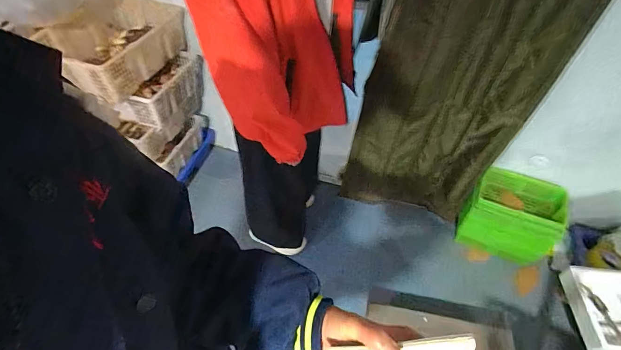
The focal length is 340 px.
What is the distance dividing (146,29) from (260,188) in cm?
93.1

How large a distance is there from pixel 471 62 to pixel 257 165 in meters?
1.14

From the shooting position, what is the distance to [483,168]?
1391 mm

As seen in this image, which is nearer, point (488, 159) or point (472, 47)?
point (472, 47)

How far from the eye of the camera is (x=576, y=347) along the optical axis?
1199 mm

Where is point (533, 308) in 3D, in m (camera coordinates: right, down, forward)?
(0.893, 0.532, 1.356)

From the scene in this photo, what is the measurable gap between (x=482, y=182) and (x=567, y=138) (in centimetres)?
33.2

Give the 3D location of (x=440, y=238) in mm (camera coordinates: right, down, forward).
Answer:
(617, 303, 1614)

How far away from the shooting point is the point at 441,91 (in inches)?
48.44

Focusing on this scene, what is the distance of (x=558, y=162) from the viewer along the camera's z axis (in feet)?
4.36

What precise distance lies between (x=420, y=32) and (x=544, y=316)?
117.8 centimetres

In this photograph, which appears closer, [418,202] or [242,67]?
[242,67]

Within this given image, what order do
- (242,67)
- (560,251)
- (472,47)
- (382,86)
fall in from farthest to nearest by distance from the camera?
(560,251) > (382,86) > (472,47) > (242,67)

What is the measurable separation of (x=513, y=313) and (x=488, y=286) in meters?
0.14

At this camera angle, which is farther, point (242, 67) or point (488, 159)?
point (488, 159)

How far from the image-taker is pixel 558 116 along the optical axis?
1.22m

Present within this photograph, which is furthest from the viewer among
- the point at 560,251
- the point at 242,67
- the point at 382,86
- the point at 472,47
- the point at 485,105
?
the point at 560,251

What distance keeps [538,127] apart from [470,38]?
48.2cm

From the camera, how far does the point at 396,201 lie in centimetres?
171.1

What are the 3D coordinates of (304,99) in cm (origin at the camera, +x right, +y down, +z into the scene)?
(-1.6, -21.8, 98.7)

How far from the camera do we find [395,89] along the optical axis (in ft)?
4.29

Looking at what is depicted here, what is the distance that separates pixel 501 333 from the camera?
115.2 cm

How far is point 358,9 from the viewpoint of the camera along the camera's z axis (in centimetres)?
138.0
